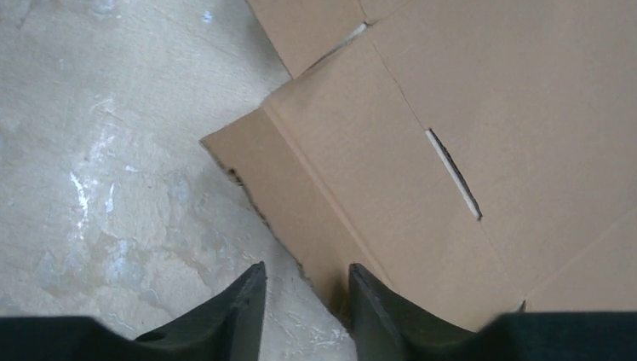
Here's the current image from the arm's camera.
The spot at <77, 182> appears at a camera distance of 165 mm.
The spot at <158, 323> appears at a camera distance of 178 mm.
The spot at <346, 6> appears at a camera distance of 184 mm.
The spot at <456, 279> appears at a camera distance of 210 mm.
The spot at <250, 234> appears at a camera distance of 184 mm.
The spot at <582, 193> appears at a camera distance of 223 mm.
The distance between the lens and the spot at <576, 269> is 227 mm.
